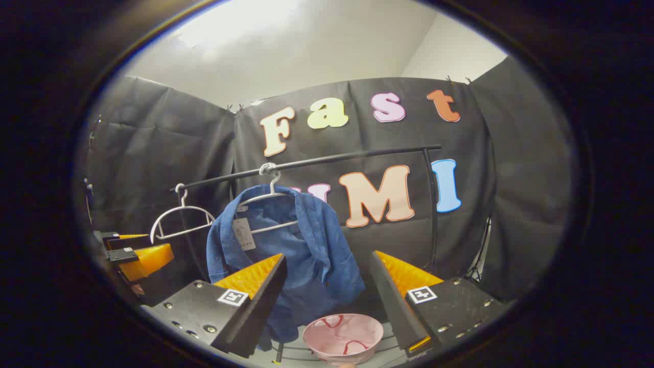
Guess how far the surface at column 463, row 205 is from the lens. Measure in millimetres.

622

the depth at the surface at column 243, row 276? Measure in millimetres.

91

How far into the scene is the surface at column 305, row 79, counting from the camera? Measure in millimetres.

910

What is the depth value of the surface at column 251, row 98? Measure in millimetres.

1040

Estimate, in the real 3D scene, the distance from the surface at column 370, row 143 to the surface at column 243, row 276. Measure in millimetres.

833

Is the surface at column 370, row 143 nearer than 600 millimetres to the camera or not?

No.

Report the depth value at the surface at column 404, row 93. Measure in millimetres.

739

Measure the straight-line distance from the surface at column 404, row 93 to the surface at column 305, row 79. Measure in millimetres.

683

